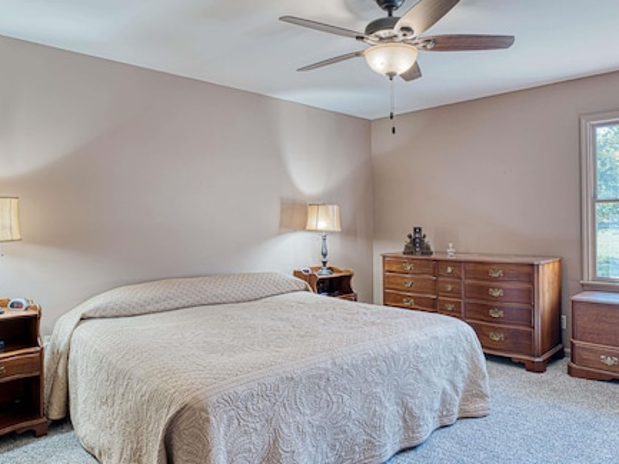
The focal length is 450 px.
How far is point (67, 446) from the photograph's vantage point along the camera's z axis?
263cm

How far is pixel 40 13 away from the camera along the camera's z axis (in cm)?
272

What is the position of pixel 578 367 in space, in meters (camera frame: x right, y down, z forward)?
(2.10, 1.06, 3.47)

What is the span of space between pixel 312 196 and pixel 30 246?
2.59m

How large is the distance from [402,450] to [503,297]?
1874 mm

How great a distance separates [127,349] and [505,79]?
3.60 metres

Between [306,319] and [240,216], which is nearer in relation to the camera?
[306,319]

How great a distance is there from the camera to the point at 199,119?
3.96 metres

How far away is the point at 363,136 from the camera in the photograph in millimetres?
5453

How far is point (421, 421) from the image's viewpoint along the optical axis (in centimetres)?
246

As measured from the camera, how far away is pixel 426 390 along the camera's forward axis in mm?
2509

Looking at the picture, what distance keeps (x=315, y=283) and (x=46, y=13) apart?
2963 mm

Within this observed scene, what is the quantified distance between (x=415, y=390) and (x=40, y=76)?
317 cm

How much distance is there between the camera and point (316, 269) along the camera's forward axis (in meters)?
4.78

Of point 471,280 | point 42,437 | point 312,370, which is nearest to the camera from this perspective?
point 312,370

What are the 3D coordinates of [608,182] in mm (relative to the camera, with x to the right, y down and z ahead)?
(2562, -430, 3739)

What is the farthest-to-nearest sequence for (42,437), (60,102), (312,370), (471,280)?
(471,280)
(60,102)
(42,437)
(312,370)

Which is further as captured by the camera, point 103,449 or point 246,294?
point 246,294

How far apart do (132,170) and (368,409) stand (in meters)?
2.55

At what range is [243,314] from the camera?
3.07 meters

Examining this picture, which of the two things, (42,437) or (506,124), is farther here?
(506,124)

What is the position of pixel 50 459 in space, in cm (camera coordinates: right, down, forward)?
(-135, 119, 250)

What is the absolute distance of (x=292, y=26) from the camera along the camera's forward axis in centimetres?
283
